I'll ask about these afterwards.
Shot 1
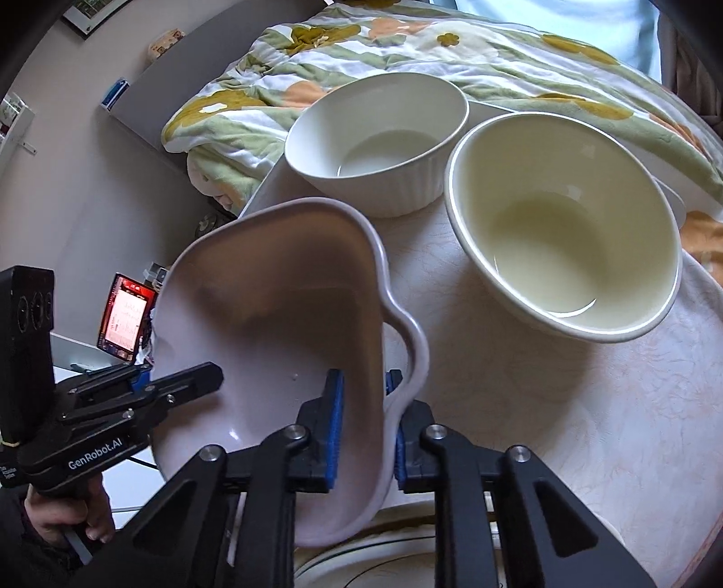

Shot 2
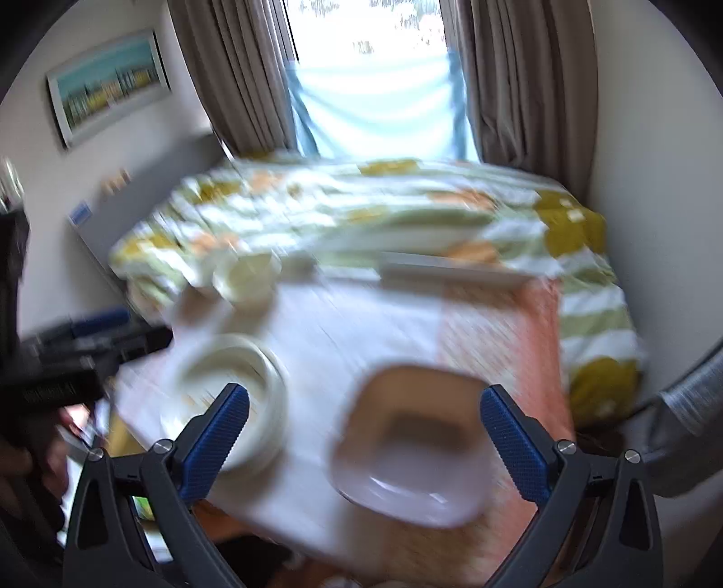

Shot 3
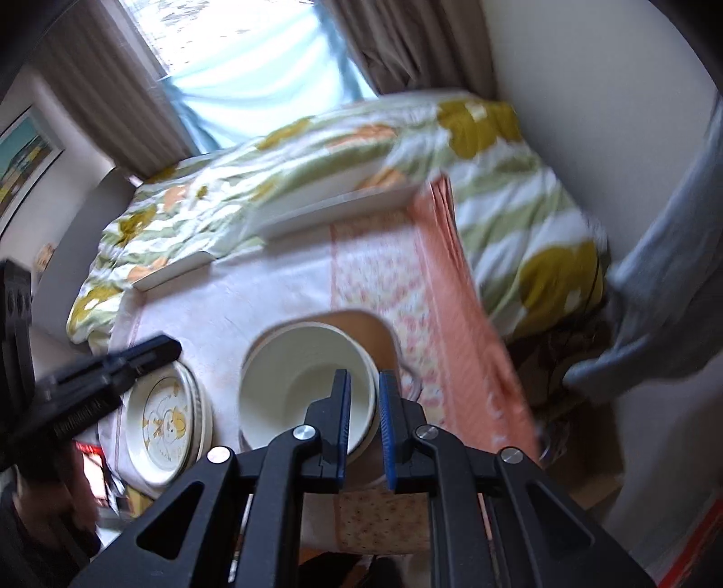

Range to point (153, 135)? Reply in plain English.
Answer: Point (153, 135) appears at a camera distance of 39.2 inches.
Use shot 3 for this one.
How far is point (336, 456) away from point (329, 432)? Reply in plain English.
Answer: In the real scene, point (336, 456) and point (329, 432) are separated by 0.4 inches, point to point.
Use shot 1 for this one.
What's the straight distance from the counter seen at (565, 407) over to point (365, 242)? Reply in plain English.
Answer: The estimated distance from point (365, 242) to the counter seen at (565, 407) is 4.8 inches.
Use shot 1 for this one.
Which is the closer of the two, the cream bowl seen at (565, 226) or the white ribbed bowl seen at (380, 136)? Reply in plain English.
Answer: Weighing the cream bowl seen at (565, 226) against the white ribbed bowl seen at (380, 136) for camera distance, the nearer is the cream bowl.
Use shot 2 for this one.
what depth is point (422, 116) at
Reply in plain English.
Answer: Point (422, 116) has a depth from the camera of 46.6 inches.
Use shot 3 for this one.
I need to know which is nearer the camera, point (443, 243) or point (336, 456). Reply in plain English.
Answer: Of point (443, 243) and point (336, 456), nearest the camera position is point (336, 456).
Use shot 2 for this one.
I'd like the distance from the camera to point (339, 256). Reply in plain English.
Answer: From the look of it, point (339, 256) is 30.3 inches from the camera.
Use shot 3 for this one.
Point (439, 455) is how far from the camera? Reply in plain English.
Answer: The camera is separated from point (439, 455) by 2.7 inches.
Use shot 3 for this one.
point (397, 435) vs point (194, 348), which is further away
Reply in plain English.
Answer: In terms of distance to the camera, between point (397, 435) and point (194, 348) the larger belongs to point (194, 348).
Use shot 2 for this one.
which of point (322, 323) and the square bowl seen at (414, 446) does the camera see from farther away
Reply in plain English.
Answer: Looking at point (322, 323) and the square bowl seen at (414, 446), the one further back is point (322, 323).
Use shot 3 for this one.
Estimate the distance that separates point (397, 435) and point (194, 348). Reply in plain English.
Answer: A string stretched from point (397, 435) to point (194, 348) would measure 14.6 inches.
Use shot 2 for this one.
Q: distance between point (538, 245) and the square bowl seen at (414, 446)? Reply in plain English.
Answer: Point (538, 245) and the square bowl seen at (414, 446) are 25.5 inches apart.
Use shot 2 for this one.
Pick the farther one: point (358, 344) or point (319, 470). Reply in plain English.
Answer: Comparing point (358, 344) with point (319, 470), the object at greater depth is point (358, 344).
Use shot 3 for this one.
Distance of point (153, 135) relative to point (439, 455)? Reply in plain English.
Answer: Going straight from point (439, 455) to point (153, 135) covers 71.5 inches.
